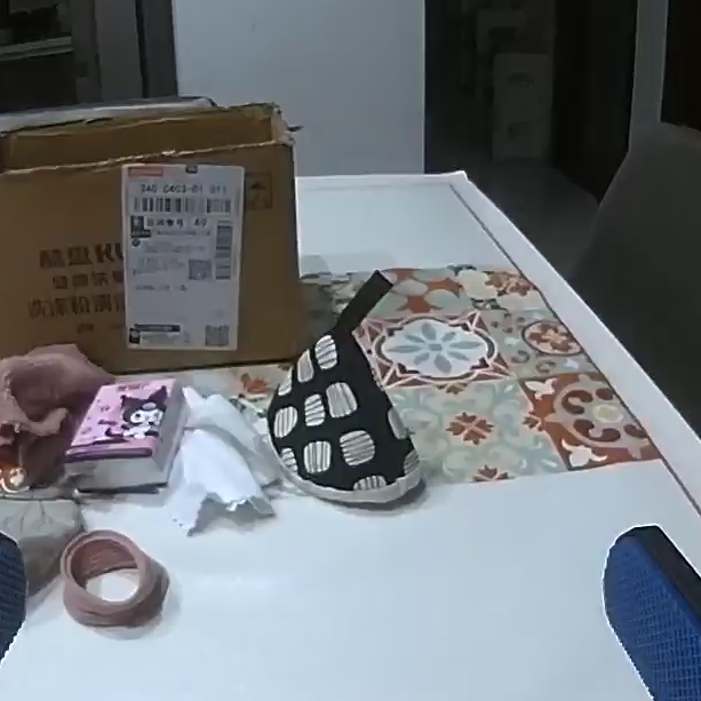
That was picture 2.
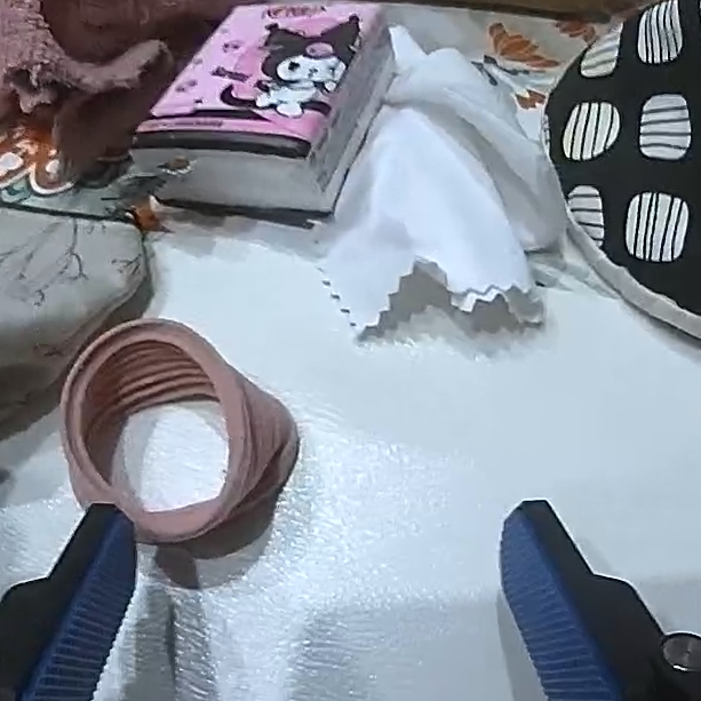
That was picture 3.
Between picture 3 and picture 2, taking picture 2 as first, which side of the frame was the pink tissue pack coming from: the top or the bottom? the bottom
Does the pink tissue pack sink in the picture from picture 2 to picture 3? no
